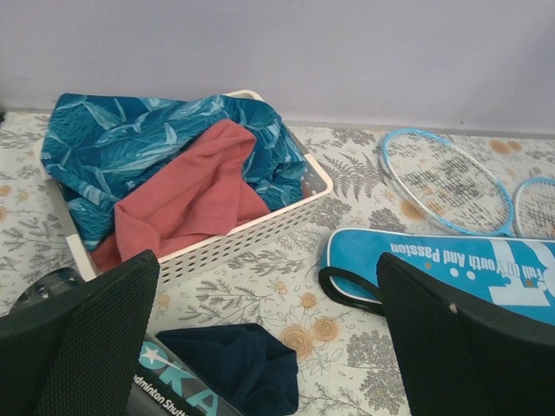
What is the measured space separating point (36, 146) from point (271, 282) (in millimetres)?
374

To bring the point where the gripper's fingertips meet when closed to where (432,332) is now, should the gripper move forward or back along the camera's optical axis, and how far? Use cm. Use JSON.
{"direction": "back", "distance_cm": 5.1}

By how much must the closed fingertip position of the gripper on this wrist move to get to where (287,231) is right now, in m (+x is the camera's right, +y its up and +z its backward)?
(0.016, -0.011, -0.343)

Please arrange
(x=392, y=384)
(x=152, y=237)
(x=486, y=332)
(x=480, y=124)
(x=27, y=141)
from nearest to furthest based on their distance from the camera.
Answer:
1. (x=486, y=332)
2. (x=152, y=237)
3. (x=392, y=384)
4. (x=27, y=141)
5. (x=480, y=124)

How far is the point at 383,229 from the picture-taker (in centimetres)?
54.2

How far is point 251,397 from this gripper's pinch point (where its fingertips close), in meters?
0.253

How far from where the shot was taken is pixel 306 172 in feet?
1.587

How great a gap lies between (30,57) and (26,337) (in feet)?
1.871

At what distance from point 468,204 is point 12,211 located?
0.655 metres

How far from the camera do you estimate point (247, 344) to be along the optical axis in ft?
1.204

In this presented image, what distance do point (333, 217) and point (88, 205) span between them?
1.049 ft

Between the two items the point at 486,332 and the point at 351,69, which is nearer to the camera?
the point at 486,332

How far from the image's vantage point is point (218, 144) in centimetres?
40.6

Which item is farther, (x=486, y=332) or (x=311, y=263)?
(x=311, y=263)

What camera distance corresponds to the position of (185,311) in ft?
1.362

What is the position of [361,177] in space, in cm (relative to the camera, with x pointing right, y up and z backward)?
(13.4, 4.9, -60.0)

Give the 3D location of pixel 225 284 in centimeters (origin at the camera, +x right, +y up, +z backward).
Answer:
(-6.2, -9.2, -44.4)

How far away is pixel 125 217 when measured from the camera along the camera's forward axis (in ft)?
1.129

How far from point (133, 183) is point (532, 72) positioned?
69.7cm

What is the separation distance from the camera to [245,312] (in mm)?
428

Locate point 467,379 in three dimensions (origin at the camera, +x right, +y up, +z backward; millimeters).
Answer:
(42, -37, -81)

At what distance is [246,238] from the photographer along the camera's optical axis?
43.7 centimetres

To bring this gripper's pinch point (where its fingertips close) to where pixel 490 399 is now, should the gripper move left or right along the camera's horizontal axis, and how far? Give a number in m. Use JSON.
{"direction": "right", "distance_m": 0.046}

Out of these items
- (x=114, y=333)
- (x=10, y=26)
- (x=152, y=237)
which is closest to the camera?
(x=114, y=333)

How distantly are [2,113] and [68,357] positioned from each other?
2.035ft

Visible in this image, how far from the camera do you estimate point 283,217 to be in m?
0.441
